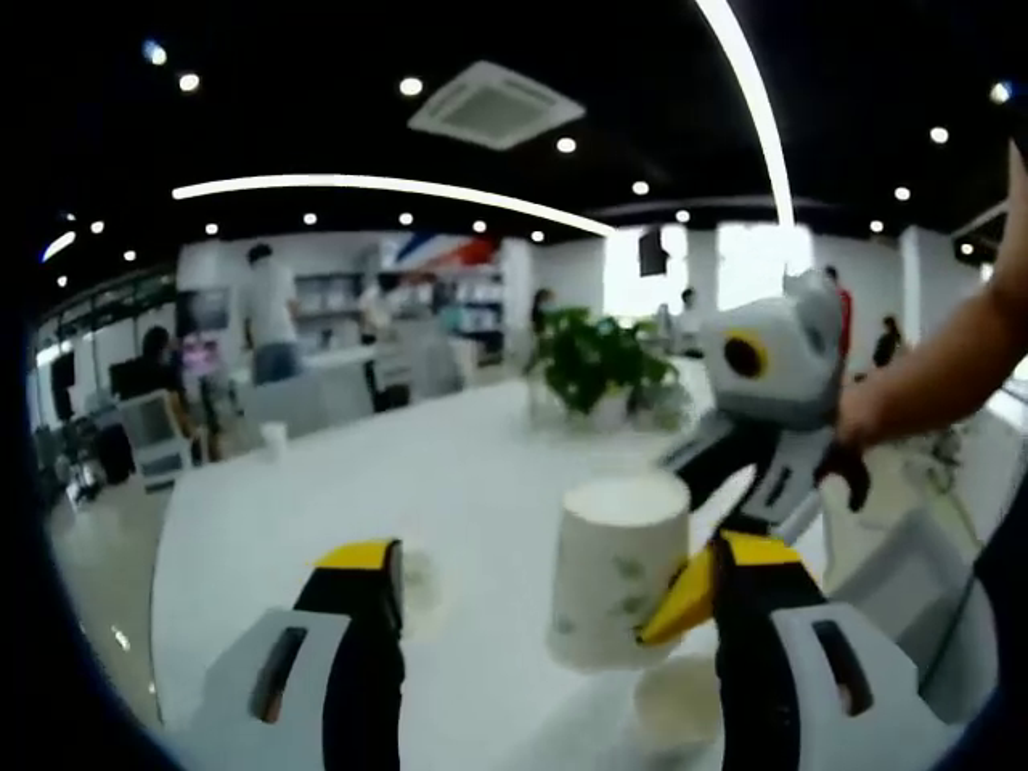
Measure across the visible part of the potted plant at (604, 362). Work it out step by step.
Physical span ≈ 31.6 cm
Edge pixels: (564, 310), (639, 406)
Span in the image = sqrt((639 - 564)^2 + (406 - 310)^2) = 122 px
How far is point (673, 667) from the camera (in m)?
0.164
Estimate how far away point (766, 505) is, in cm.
12.3
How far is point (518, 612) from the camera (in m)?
0.324
